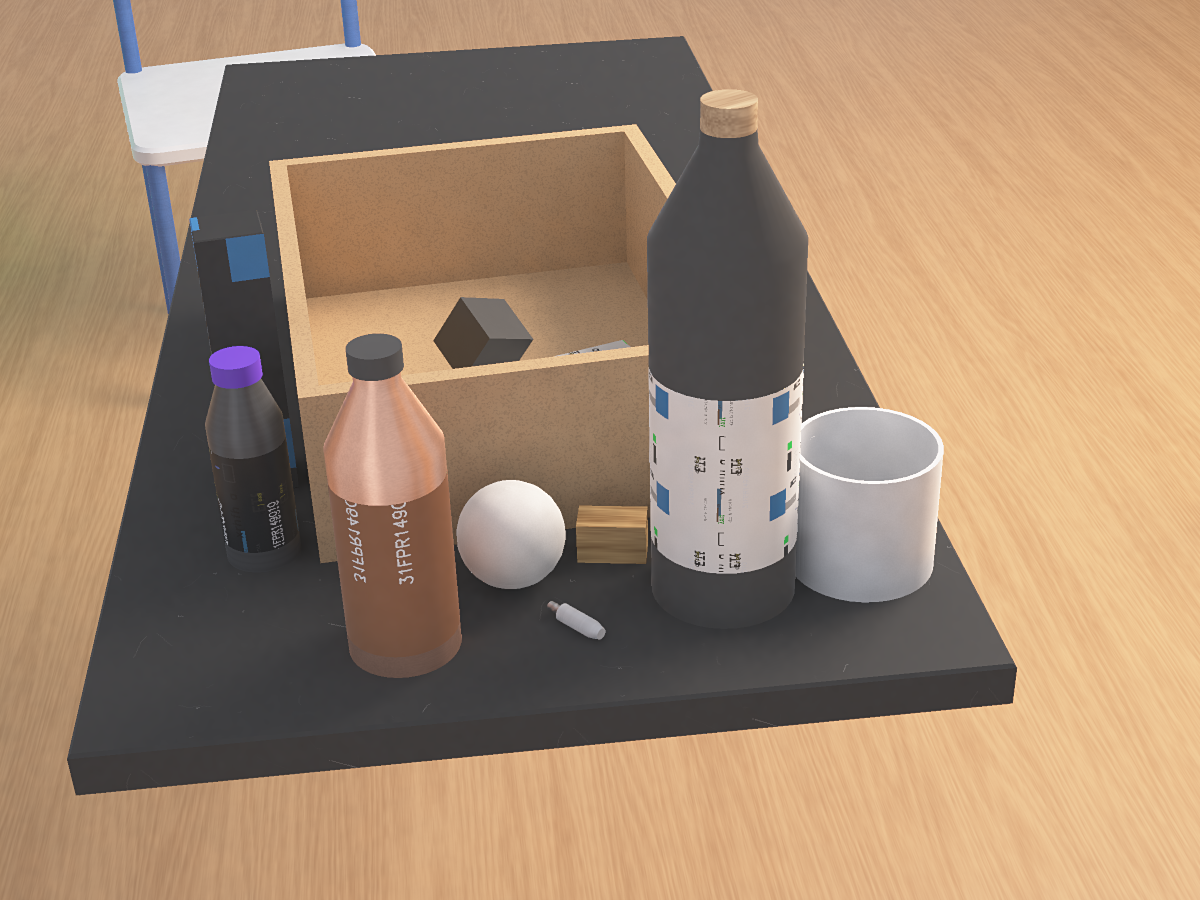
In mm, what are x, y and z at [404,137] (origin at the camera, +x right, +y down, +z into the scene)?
(-199, -318, 1733)

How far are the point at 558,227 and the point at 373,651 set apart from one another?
0.55 meters

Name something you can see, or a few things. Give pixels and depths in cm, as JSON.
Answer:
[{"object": "ball", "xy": [510, 534], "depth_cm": 100.9}, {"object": "bottle", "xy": [725, 378], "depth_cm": 92.3}]

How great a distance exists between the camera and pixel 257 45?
4.53 meters

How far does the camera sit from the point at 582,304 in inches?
54.47

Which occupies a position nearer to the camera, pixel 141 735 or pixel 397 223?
pixel 141 735

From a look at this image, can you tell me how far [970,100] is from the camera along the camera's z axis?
158.14 inches

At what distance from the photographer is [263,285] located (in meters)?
1.08

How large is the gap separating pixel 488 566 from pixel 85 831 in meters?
1.16

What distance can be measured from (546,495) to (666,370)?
0.453 feet

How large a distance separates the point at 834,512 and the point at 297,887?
43.41 inches

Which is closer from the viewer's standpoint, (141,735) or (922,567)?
(141,735)

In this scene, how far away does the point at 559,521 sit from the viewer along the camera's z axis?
3.380 ft

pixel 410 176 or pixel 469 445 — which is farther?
pixel 410 176

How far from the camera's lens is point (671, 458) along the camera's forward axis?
0.97 m

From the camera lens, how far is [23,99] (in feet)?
13.80

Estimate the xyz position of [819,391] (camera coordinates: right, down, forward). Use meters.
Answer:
(0.162, -0.043, 1.255)

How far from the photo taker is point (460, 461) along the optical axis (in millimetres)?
1064
